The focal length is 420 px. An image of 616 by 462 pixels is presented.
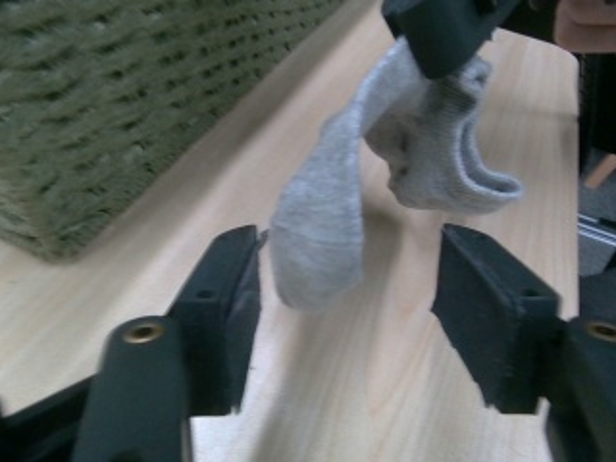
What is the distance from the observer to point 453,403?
15.0 centimetres

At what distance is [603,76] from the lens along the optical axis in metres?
0.331

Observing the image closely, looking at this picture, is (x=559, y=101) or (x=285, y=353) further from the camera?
(x=559, y=101)

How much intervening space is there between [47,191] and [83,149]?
0.020 meters

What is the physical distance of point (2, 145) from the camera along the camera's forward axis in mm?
124

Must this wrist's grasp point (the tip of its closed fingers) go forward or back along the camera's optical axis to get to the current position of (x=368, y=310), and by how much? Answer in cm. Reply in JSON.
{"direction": "forward", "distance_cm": 5.7}

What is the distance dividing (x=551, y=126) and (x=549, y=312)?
260 millimetres

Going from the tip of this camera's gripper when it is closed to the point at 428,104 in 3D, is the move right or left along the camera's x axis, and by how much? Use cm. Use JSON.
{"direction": "right", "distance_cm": 2.9}

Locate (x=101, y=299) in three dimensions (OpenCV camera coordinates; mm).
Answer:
(-79, 26, 159)

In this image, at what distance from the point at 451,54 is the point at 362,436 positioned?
120 mm

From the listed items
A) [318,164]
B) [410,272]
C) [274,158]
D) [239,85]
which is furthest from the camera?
[239,85]

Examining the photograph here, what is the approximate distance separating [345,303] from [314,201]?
74 mm

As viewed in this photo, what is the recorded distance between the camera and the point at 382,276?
0.182 metres

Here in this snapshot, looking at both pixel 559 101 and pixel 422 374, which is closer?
pixel 422 374

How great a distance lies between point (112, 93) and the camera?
6.18 inches

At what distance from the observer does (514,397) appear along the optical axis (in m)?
0.074

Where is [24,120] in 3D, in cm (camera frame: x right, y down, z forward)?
(-8.7, -3.4, 12.8)

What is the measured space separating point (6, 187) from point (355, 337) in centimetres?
13.1

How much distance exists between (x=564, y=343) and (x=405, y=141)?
10.4cm

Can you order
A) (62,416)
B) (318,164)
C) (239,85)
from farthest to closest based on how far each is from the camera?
(239,85), (318,164), (62,416)

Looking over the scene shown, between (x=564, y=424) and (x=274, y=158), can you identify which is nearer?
(x=564, y=424)

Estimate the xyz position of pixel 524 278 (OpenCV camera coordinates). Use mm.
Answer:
(40, 9, 76)

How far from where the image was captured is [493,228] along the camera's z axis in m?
0.211

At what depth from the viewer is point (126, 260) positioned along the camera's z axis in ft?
0.562

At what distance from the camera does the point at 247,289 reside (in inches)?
3.44

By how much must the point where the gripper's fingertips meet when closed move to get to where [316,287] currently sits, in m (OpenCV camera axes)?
(-0.008, 0.008, 0.003)

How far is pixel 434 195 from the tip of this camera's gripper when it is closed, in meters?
0.062
